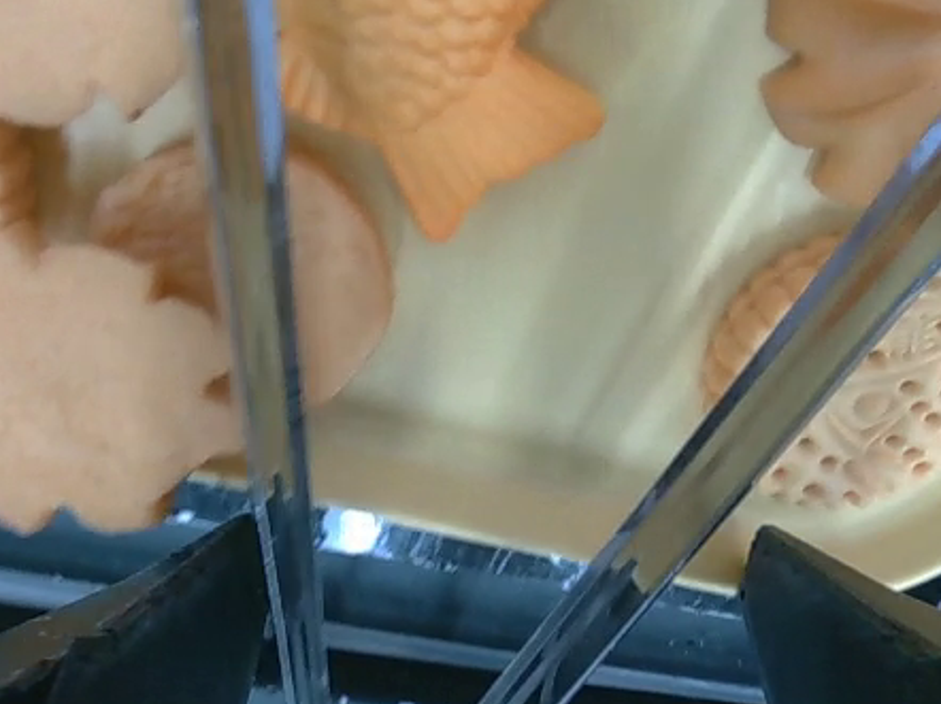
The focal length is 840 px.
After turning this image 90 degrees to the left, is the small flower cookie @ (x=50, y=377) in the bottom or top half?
bottom
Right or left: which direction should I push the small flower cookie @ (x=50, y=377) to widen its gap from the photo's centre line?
left
